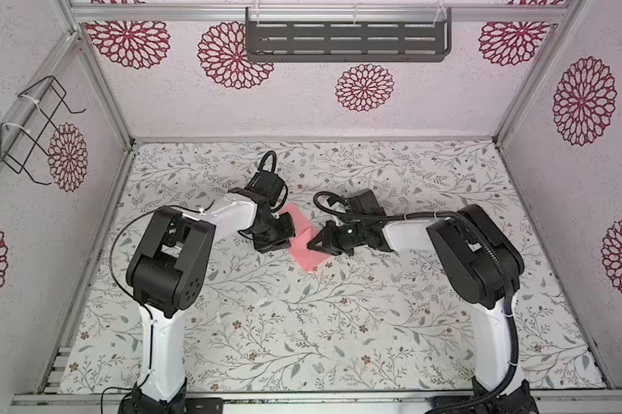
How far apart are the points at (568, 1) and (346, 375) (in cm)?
99.4
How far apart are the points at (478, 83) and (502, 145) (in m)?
0.257
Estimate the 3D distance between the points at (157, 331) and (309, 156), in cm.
72.7
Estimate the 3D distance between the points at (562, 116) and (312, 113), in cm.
66.8
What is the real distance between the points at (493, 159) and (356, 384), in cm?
77.7
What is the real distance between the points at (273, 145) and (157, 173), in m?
0.354
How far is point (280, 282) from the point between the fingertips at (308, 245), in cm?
12.0
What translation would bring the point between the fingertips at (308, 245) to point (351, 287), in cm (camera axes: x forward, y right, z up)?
-6.8, 9.9, -8.7
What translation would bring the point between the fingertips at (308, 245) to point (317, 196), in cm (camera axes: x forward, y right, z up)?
-8.5, 1.7, 13.0
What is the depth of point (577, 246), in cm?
96.3
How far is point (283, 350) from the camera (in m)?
0.844
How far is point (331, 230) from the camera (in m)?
0.916
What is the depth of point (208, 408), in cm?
76.2
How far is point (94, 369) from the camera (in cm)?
81.7
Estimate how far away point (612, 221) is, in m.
0.854
